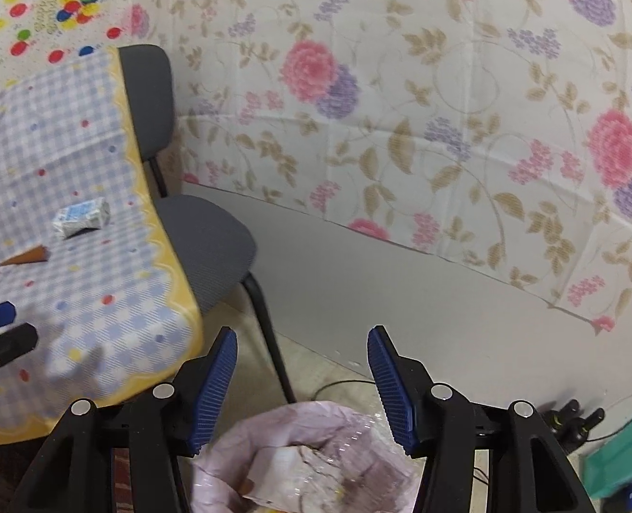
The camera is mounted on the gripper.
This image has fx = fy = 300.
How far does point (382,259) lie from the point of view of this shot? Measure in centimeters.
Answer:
Approximately 52.8 centimeters.
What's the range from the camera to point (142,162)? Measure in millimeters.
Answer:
Its depth is about 505 millimeters.
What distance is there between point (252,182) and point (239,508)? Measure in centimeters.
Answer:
roughly 59.5 centimeters
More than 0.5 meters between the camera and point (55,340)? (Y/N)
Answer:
N.
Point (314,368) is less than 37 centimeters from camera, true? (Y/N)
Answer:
N.
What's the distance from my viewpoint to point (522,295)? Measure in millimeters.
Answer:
The camera is 400 millimeters from point (522,295).
